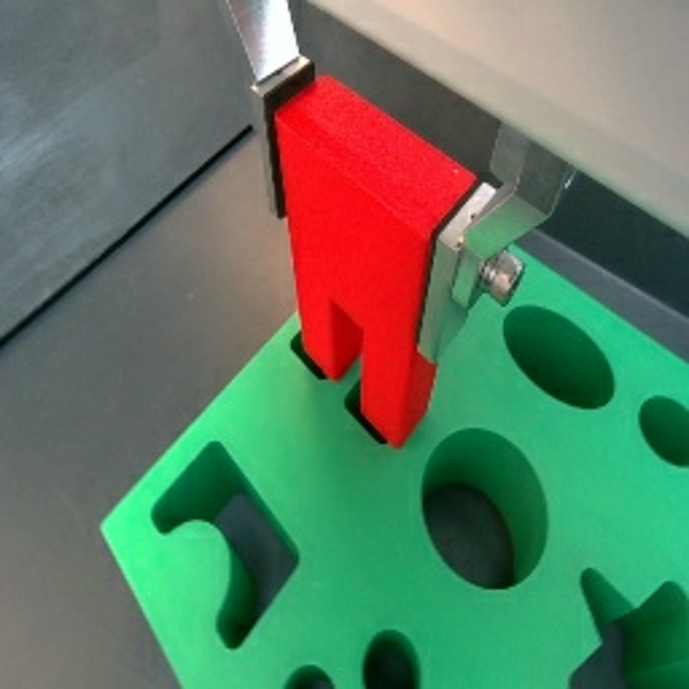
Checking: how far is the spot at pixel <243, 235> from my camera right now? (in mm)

328 mm

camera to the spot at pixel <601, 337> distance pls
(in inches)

8.2 in

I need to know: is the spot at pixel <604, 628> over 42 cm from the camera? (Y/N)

N

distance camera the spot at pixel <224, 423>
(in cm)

20.1 cm

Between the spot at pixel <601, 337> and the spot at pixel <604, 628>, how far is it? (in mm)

103 mm

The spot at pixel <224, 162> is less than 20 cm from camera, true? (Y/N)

N

